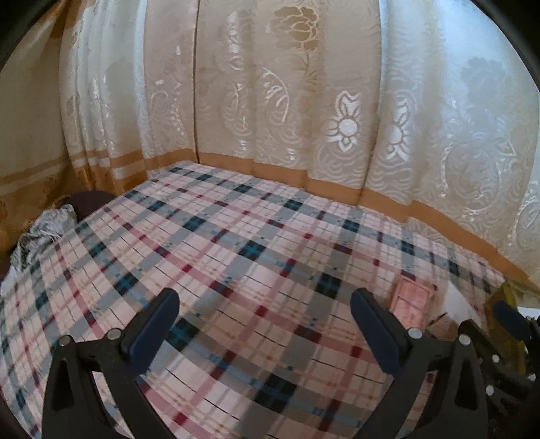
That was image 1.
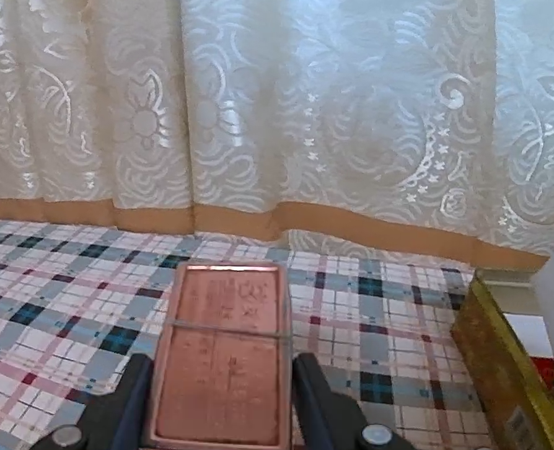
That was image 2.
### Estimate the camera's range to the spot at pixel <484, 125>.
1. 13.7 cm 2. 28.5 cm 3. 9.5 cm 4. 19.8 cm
2. 28.5 cm

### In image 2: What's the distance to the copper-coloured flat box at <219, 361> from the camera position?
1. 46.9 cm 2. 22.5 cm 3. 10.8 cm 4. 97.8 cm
3. 10.8 cm

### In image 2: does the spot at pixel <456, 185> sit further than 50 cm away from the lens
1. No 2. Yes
1. No

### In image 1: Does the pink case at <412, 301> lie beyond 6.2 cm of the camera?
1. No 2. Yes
2. Yes

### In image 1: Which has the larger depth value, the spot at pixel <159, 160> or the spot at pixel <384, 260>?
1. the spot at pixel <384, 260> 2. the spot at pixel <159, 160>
2. the spot at pixel <159, 160>

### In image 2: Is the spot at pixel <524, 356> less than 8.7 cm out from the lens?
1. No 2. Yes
1. No

